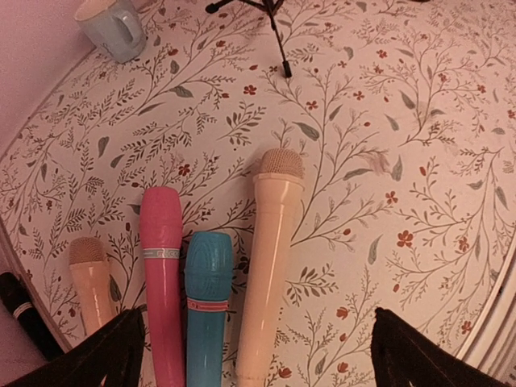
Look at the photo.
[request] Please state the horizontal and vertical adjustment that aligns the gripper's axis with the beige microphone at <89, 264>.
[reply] Left by 169 millimetres, then down by 82 millimetres.
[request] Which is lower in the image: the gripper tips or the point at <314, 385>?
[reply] The point at <314, 385>.
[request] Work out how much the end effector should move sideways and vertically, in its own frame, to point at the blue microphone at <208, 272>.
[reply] Left by 40 millimetres, then down by 71 millimetres.
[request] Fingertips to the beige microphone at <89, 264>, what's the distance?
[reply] 222 millimetres.
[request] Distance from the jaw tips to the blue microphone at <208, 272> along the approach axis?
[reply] 109 millimetres.
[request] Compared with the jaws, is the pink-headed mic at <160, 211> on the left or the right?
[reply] Left.
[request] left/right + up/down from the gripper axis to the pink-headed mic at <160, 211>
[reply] Left by 90 millimetres, then down by 37 millimetres.
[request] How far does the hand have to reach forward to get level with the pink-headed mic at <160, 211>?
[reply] 150 millimetres.
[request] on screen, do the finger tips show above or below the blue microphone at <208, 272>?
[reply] Below.
